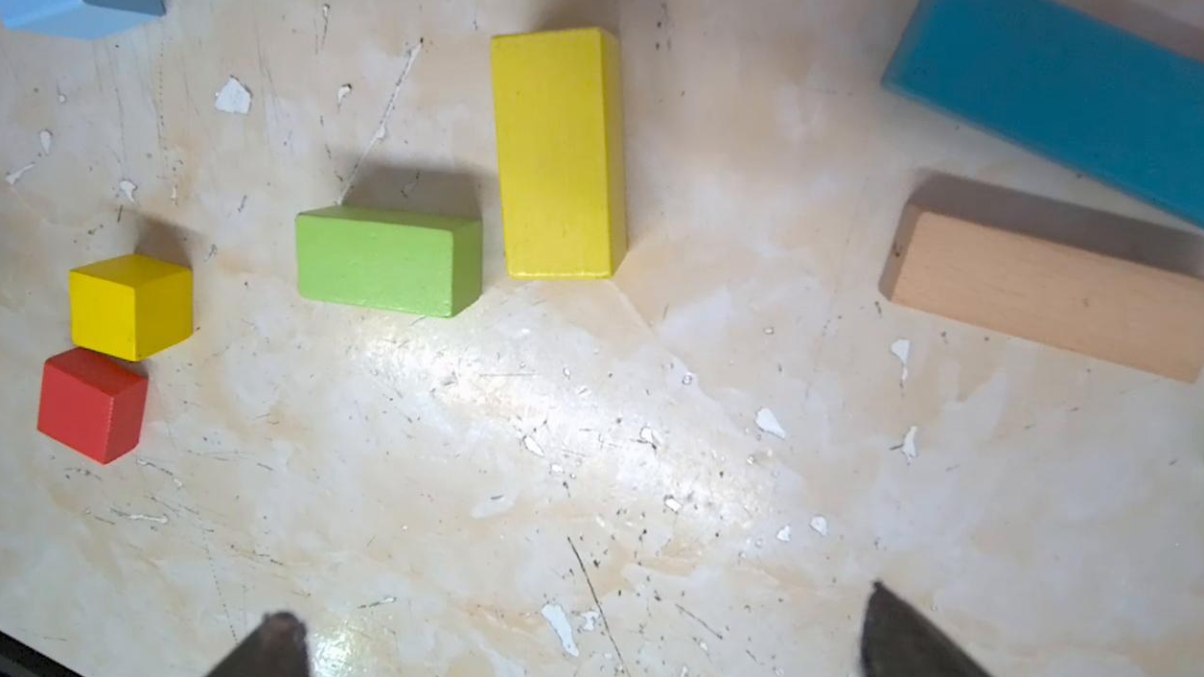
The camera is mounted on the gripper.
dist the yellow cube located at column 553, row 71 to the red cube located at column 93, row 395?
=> Between the yellow cube located at column 553, row 71 and the red cube located at column 93, row 395, the distance is 20.4 cm.
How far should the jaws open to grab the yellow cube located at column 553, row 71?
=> Measured across, the yellow cube located at column 553, row 71 comes to 3.2 cm.
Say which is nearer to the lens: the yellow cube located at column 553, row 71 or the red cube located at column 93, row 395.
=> Between the yellow cube located at column 553, row 71 and the red cube located at column 93, row 395, the one more in the foreground is the yellow cube.
